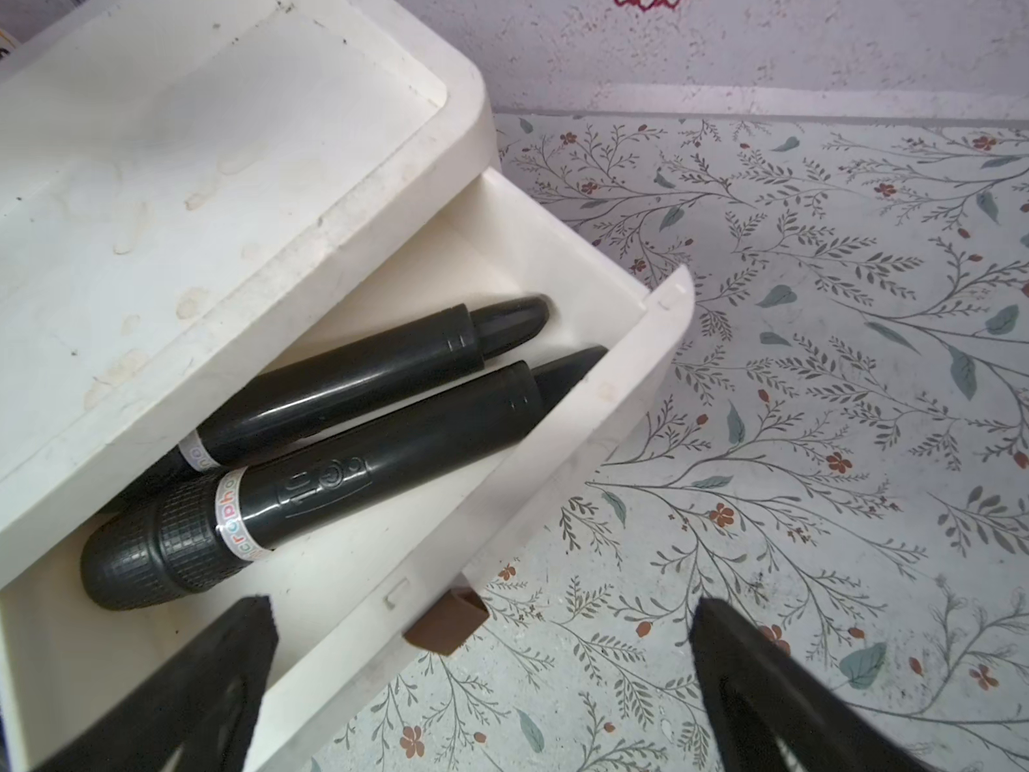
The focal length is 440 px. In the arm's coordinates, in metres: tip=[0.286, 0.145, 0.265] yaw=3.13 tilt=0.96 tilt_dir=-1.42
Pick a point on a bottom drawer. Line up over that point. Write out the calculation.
Bottom drawer: pixel (354, 578)
Where the gripper would land: (563, 622)
Offset right in the image ≈ -0.081 m
Offset up in the image ≈ 0.015 m
Image right, in the arm's axes = (cos(yaw), sin(yaw)) = (cos(3.13), sin(3.13)) = (-1.000, 0.012)
Image up, in the arm's axes = (-sin(yaw), cos(yaw)) = (-0.012, -1.000)
Move = offset right · image right + offset up · image up = -0.081 · (-1.000, 0.012) + 0.015 · (-0.012, -1.000) = (0.081, -0.016) m
Target = tip + move = (0.286, 0.145) + (0.081, -0.016) = (0.367, 0.129) m
Length of the move = √(0.081² + (-0.016)²) = 0.083 m
Lined up before the move (within 0.02 m)? 0.083 ≥ 0.02, so no
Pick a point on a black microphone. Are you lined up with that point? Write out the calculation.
Black microphone: pixel (216, 521)
Where the gripper would land: (563, 622)
Offset right in the image ≈ -0.122 m
Offset up in the image ≈ 0.032 m
Image right, in the arm's axes = (cos(yaw), sin(yaw)) = (cos(3.13), sin(3.13)) = (-1.000, 0.012)
Image up, in the arm's axes = (-sin(yaw), cos(yaw)) = (-0.012, -1.000)
Move = offset right · image right + offset up · image up = -0.122 · (-1.000, 0.012) + 0.032 · (-0.012, -1.000) = (0.122, -0.033) m
Target = tip + move = (0.286, 0.145) + (0.122, -0.033) = (0.408, 0.112) m
Length of the move = √(0.122² + (-0.033)²) = 0.126 m
Lined up (within 0.02 m)? 0.126 ≥ 0.02, so no
